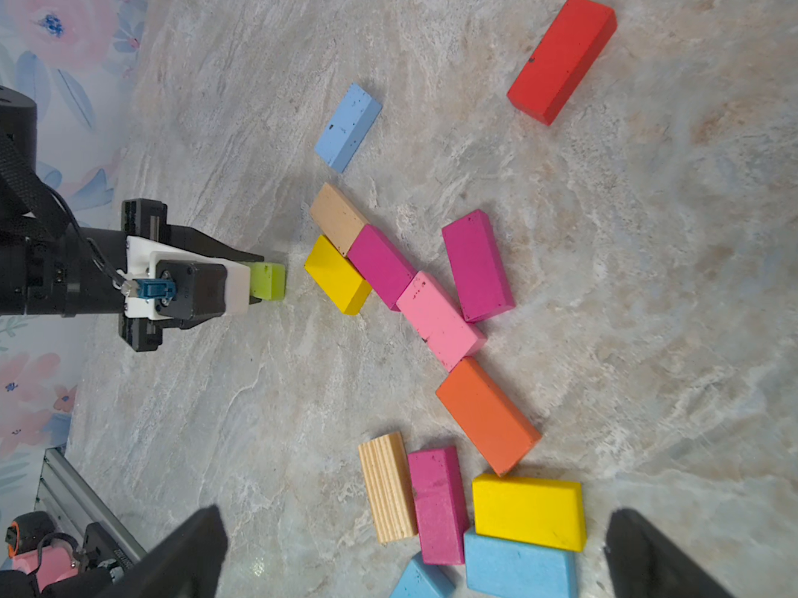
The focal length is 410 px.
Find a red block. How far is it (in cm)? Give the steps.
Position in the image: (582, 28)
Edges: (540, 42), (585, 72)
Size in pixels = √((585 - 540)² + (72 - 42)²) = 54 px
Actual size ≈ 3.3 cm
Distance from the camera = focal length × actual size / size in pixels = 410 × 3.3 / 54 = 25.1 cm
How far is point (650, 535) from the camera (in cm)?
7.9
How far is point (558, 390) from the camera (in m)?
0.231
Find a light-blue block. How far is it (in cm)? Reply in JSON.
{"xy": [421, 593], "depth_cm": 24.6}
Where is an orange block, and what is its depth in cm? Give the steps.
Position in the image: (502, 434)
Edges: (465, 432), (507, 396)
Size in pixels = √((507 - 465)² + (432 - 396)²) = 55 px
Actual size ≈ 3.3 cm
Distance from the camera = focal length × actual size / size in pixels = 410 × 3.3 / 55 = 24.6 cm
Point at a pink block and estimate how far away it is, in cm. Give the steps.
Position in the image: (474, 254)
Edges: (461, 218), (491, 316)
Size in pixels = √((491 - 461)² + (316 - 218)²) = 102 px
Actual size ≈ 6.3 cm
Distance from the camera = focal length × actual size / size in pixels = 410 × 6.3 / 102 = 25.3 cm
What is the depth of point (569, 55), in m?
0.234
